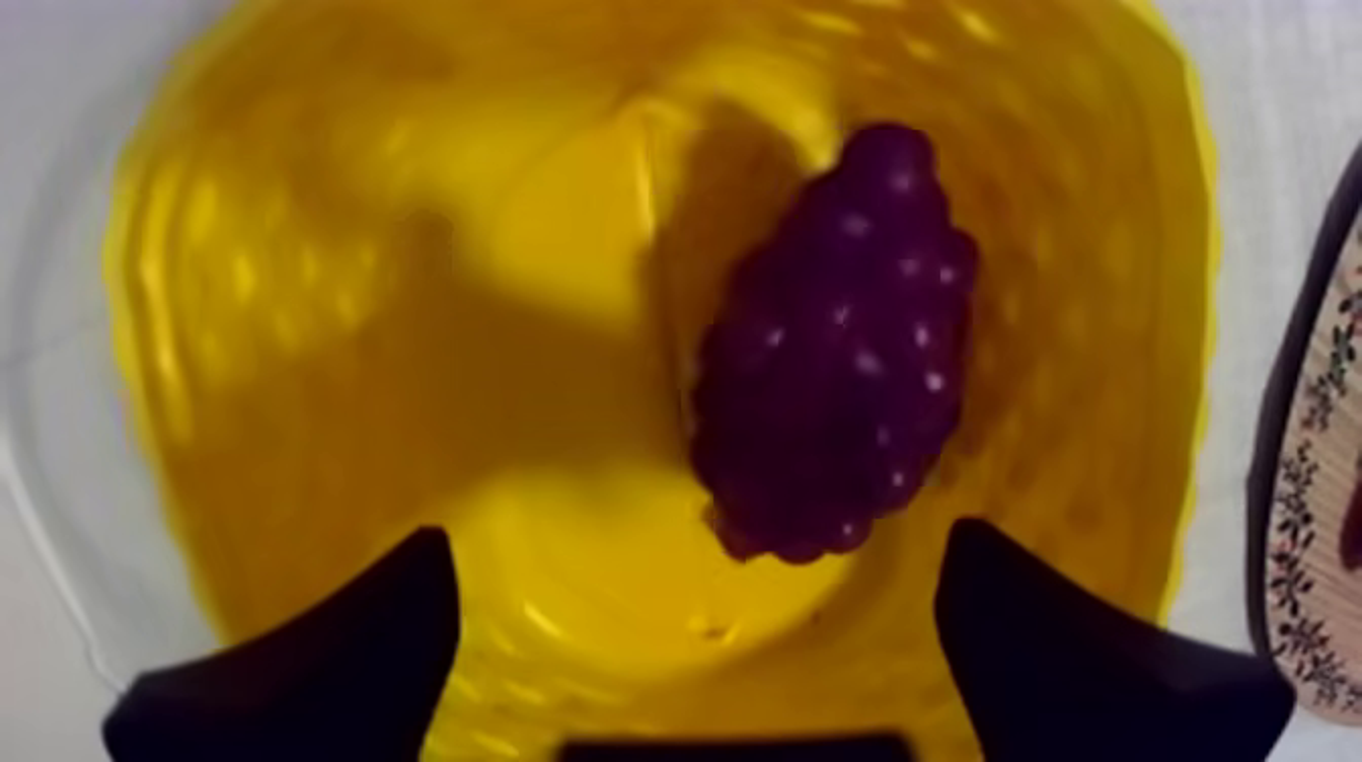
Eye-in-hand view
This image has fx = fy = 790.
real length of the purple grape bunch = 11.0 cm
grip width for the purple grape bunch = 6.1 cm
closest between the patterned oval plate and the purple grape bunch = The purple grape bunch
